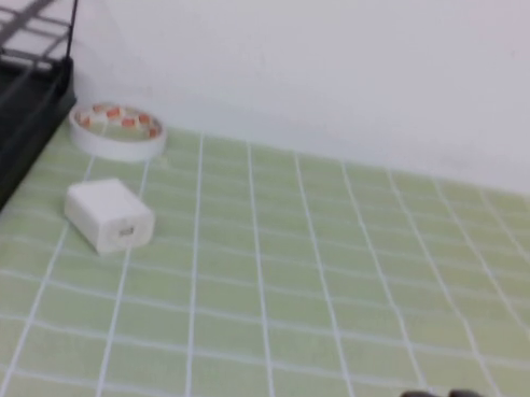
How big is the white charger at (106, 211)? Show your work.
Actual size ≈ 6.4 cm
Opposite edges: (82, 183), (137, 246)
Size in pixels = √((137 − 82)² + (246 − 183)²) = 84 px
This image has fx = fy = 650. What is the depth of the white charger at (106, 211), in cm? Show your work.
Distance from the camera = focal length × actual size ÷ size in pixels = 650 × 6.4 ÷ 84 = 49.5 cm
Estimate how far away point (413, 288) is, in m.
0.511
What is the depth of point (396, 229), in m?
0.592
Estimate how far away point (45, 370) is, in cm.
36.3
